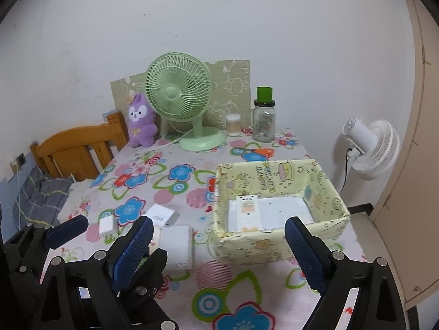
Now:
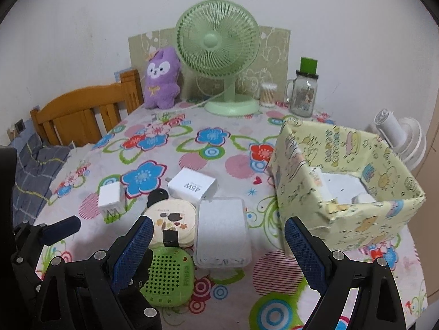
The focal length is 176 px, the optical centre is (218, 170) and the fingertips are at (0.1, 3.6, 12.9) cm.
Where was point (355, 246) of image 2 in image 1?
[278, 258]
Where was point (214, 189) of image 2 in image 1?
[176, 218]
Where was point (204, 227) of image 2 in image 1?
[164, 245]
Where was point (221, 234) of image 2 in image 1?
[173, 249]
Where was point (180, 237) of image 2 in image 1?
[150, 251]
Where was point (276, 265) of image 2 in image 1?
[213, 270]
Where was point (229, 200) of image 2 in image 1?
[180, 226]
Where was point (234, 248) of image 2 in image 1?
[181, 258]
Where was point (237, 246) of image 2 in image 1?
[183, 257]
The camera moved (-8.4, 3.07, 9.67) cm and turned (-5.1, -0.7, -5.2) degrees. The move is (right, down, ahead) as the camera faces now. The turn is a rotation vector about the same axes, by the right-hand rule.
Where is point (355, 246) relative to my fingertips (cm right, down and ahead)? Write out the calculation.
In image 1: (278, 258)
Lens distortion: too large to triangulate
Estimated depth ≈ 15.0 cm
Right of the camera ≈ 16.8 cm
Down from the camera ≈ 9.4 cm
Offset = (right, down, depth) - fingertips = (16.8, 9.4, 15.0) - (0.1, 3.6, 12.9) = (16.7, 5.8, 2.1) cm
Is that point where the fingertips would close? no
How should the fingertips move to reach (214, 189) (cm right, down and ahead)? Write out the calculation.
In image 1: (176, 218)
Lens distortion: too large to triangulate
Estimated depth ≈ 25.2 cm
Right of the camera = (x - centre x) * depth / focal length = (214 - 218) * 25.2 / 176 = -0.6 cm
Down from the camera = (y - centre y) * depth / focal length = (189 - 170) * 25.2 / 176 = 2.7 cm
Offset = (right, down, depth) - fingertips = (-0.6, 2.7, 25.2) - (0.1, 3.6, 12.9) = (-0.7, -0.9, 12.3) cm
Is that point where the fingertips would close? no
